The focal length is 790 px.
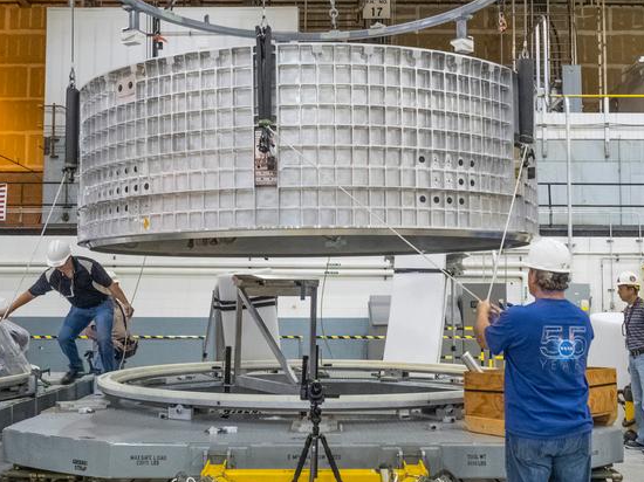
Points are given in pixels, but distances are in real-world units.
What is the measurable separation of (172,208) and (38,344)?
30.2 feet

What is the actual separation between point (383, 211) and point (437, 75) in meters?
1.02

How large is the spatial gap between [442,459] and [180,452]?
1.57 m

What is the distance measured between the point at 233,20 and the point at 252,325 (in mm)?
8982

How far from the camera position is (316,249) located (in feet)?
22.5

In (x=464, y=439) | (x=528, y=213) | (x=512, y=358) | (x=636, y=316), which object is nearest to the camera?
(x=512, y=358)

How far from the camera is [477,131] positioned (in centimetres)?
555

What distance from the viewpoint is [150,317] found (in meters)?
13.4

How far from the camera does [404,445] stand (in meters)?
4.81

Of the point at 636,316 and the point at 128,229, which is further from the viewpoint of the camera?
the point at 636,316

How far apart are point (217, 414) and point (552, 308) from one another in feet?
9.22

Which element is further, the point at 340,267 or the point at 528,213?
the point at 340,267

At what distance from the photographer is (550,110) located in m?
15.2

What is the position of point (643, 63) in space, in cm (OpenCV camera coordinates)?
(663, -366, 1632)

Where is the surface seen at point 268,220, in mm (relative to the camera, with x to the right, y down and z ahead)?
(-349, -134, 5224)

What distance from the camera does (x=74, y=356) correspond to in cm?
800

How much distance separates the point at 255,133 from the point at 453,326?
7.26 meters

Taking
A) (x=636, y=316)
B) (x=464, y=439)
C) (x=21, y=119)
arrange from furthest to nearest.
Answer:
(x=21, y=119) > (x=636, y=316) > (x=464, y=439)

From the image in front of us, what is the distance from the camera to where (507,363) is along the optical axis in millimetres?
3965

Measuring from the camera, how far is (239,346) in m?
6.62

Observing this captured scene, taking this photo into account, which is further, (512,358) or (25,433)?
(25,433)

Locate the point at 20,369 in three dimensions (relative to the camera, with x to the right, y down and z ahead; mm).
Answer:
(-2735, 1165, 7246)

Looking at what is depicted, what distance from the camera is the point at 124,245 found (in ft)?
20.1
